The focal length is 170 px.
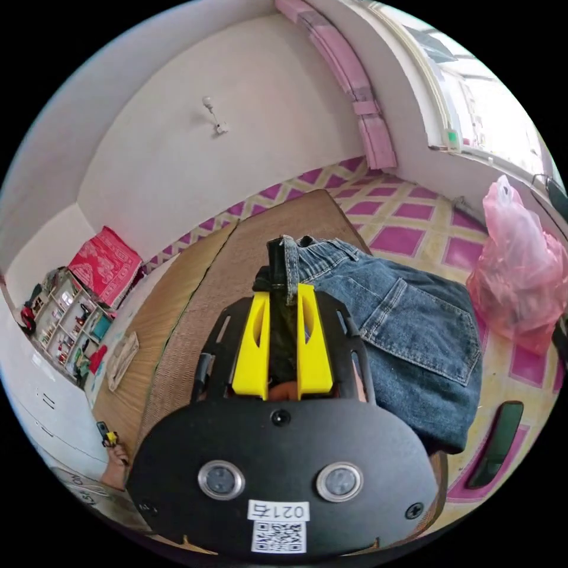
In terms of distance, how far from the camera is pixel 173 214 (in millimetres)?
2027

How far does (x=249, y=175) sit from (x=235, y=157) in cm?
30.2

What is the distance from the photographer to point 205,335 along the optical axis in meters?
0.745

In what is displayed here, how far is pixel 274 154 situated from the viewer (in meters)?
1.562

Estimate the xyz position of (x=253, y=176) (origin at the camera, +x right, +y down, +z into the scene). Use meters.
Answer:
(-0.407, -1.363, 1.737)

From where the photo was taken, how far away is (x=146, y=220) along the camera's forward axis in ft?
6.728

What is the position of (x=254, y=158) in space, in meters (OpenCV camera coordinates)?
(-0.388, -1.532, 1.595)

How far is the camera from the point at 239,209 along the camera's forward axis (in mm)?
1998

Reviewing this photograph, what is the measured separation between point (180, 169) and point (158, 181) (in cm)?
43.8

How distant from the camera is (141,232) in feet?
7.189

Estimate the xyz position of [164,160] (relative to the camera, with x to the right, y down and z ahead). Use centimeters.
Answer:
(-166.3, -174.7, 147.5)

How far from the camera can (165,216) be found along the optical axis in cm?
204.4

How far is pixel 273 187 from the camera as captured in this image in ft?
5.964

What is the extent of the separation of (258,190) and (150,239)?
2116mm

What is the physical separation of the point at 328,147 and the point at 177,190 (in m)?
2.046

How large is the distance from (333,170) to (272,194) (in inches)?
31.54

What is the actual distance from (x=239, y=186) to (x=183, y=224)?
1073mm

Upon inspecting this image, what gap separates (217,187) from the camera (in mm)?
1820
